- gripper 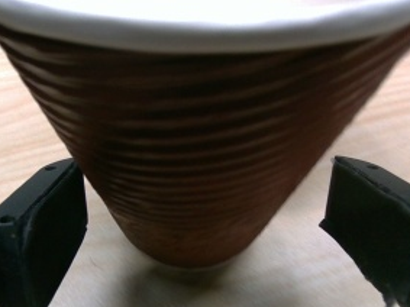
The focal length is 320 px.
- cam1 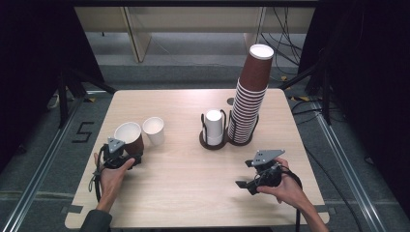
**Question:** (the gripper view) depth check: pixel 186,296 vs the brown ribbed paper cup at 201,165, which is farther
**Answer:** Pixel 186,296

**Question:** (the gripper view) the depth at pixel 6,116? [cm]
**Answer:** 17 centimetres

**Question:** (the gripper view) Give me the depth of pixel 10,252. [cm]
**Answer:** 6 centimetres

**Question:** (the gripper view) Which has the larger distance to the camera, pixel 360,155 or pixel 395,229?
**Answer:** Pixel 360,155

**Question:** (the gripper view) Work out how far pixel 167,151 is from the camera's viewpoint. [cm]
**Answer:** 6 centimetres

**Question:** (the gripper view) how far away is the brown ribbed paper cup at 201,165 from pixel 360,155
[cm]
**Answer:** 13 centimetres

